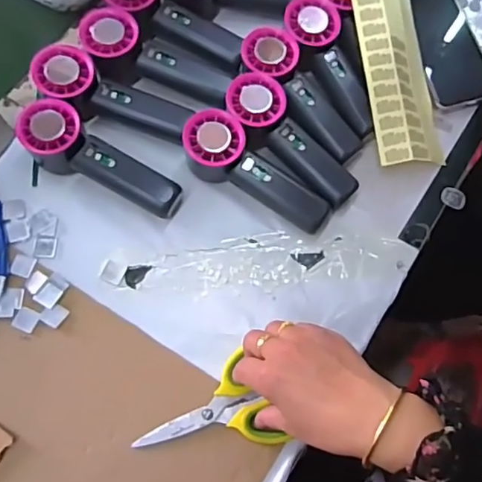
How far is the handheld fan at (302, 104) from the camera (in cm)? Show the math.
Endpoints: (247, 35), (361, 148)
Real span ≈ 16.3 cm
Span in the image = √((361 − 247)² + (148 − 35)²) = 161 px
Focal length ≈ 550 px
Distance = focal length × real span / span in the image = 550 × 16.3 / 161 = 55.7 cm
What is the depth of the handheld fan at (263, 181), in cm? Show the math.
Endpoints: (189, 117), (314, 233)
Real span ≈ 16.8 cm
Span in the image = √((314 − 189)² + (233 − 117)²) = 171 px
Distance = focal length × real span / span in the image = 550 × 16.8 / 171 = 54.0 cm
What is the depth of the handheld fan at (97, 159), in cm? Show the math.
Endpoints: (22, 109), (169, 217)
Real span ≈ 17.8 cm
Span in the image = √((169 − 22)² + (217 − 109)²) = 182 px
Distance = focal length × real span / span in the image = 550 × 17.8 / 182 = 53.8 cm
